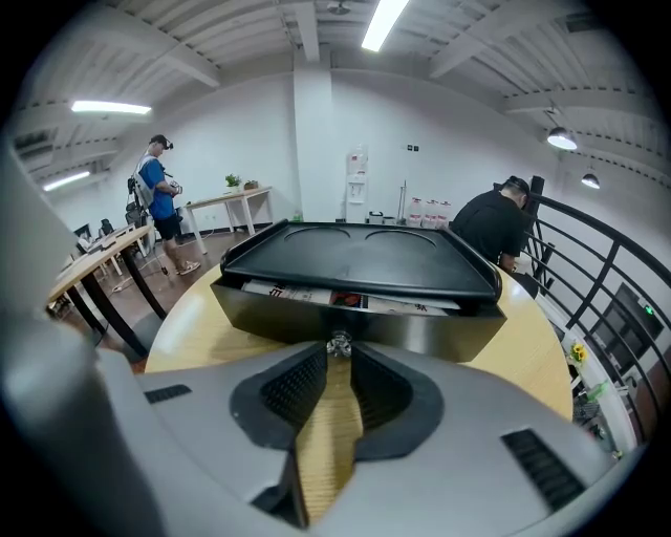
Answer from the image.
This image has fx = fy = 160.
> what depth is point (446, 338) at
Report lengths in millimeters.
Depth: 86 mm.
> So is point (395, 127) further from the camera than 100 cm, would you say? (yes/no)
Yes.
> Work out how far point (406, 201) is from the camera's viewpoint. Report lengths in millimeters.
Around 2539 mm.
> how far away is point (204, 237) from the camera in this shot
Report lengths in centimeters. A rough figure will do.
Point (204, 237) sits about 254 cm away.
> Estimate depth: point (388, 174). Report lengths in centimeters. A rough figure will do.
232 cm.
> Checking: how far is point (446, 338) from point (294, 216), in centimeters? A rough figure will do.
That's roughly 288 cm.
